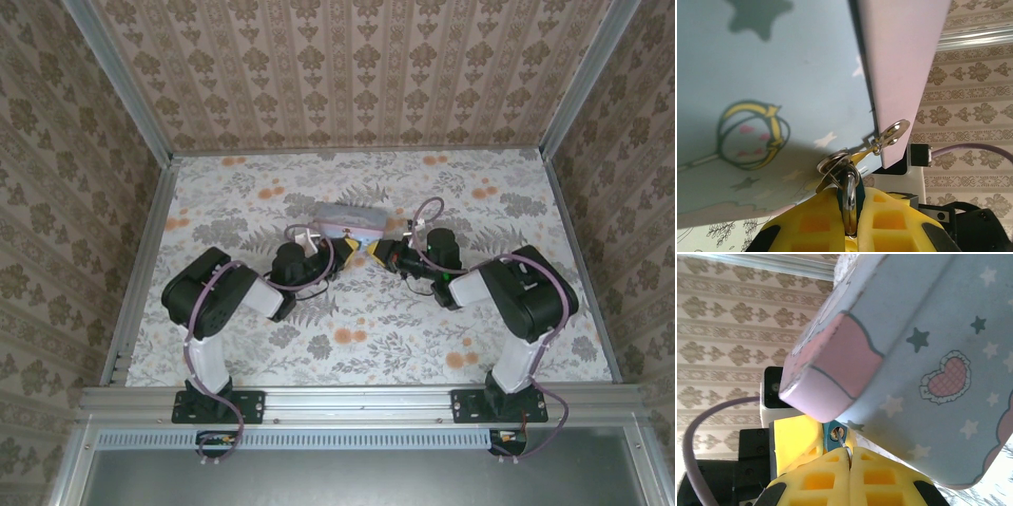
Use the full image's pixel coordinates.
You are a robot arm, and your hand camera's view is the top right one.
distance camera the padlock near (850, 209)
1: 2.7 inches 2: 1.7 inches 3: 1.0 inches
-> 1
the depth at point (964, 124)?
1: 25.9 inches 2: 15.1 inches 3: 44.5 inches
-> 1
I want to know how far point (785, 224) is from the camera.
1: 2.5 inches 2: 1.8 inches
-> 1
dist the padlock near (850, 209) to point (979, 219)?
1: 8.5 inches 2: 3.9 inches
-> 1
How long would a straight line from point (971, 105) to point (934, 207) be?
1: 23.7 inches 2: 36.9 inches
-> 1
